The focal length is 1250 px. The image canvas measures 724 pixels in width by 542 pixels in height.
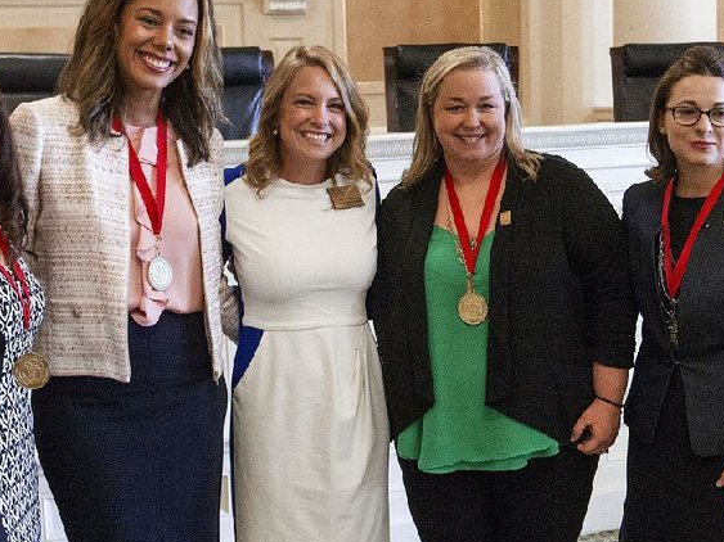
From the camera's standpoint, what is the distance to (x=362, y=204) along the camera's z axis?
2395 mm

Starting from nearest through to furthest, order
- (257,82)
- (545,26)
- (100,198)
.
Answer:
(100,198), (257,82), (545,26)

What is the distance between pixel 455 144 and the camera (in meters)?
2.30

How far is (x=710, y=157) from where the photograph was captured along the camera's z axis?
2.24m

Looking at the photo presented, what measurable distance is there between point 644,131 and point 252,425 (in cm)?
193

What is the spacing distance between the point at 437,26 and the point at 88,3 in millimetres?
4921

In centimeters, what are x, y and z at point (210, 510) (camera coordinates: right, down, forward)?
(-28, 44, 230)

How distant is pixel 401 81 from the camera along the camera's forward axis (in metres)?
4.47

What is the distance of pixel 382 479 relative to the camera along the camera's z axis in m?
2.44

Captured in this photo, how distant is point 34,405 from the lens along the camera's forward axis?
2.17m

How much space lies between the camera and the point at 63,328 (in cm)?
212

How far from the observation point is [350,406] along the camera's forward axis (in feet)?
7.73

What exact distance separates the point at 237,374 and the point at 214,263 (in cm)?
27

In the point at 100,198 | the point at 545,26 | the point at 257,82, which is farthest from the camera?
the point at 545,26

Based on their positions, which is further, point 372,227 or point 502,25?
point 502,25

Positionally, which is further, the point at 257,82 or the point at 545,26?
the point at 545,26

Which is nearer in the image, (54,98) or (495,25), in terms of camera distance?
(54,98)

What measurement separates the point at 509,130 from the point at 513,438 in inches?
22.7

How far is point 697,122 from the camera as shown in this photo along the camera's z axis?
7.34 feet

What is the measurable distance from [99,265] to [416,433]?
2.21ft

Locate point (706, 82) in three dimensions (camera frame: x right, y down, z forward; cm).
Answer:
(61, -34, 225)

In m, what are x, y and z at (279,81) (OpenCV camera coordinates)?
(-0.15, -0.35, 2.34)

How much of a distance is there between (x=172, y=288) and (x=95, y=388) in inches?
8.6
